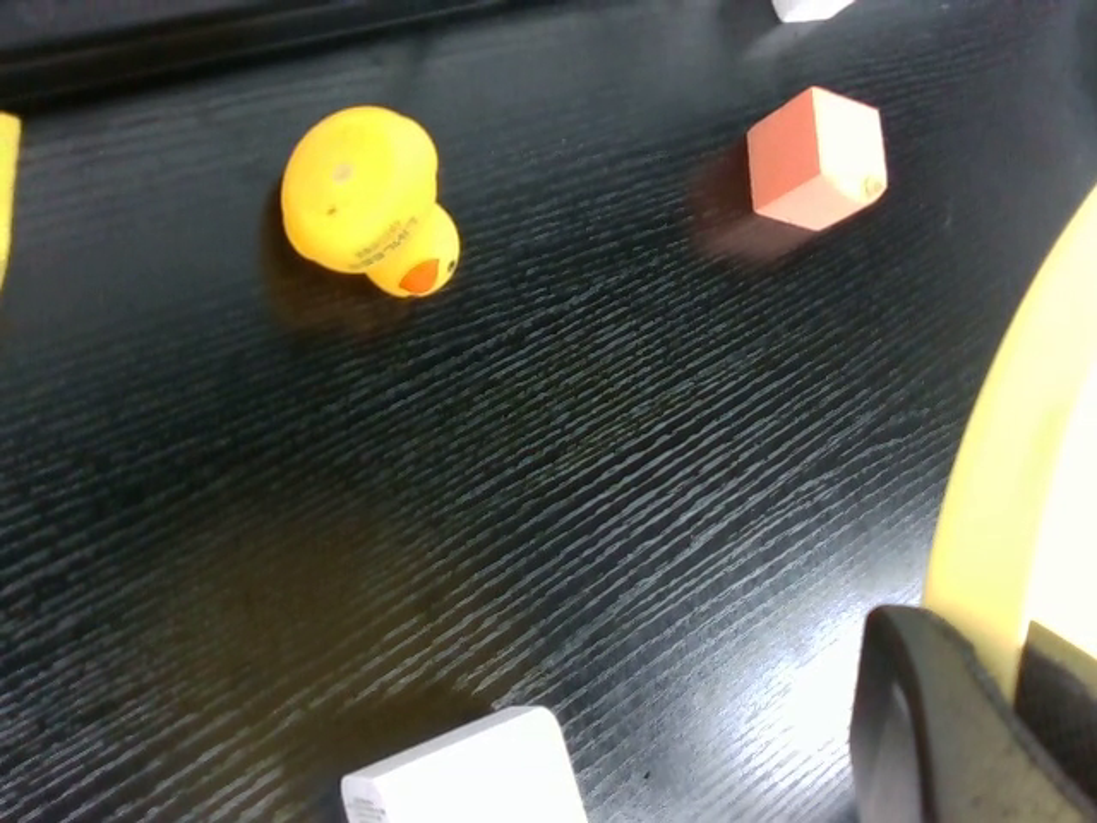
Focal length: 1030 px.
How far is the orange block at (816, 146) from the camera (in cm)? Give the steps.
Actual span: about 5.9 cm
Edges: (812, 88), (822, 228)
Span in the image = sqrt((822 - 812)^2 + (228 - 88)^2) = 140 px
Depth = focal length * actual span / span in the image = 1030 * 5.9 / 140 = 43.4 cm
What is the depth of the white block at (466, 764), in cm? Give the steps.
Actual span: about 5.4 cm
Edges: (372, 764), (569, 764)
Span in the image = 569 - 372 = 197 px
Depth = focal length * actual span / span in the image = 1030 * 5.4 / 197 = 28.2 cm
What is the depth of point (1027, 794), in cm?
7.6
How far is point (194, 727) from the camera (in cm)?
27.1
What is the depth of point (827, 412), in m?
0.433
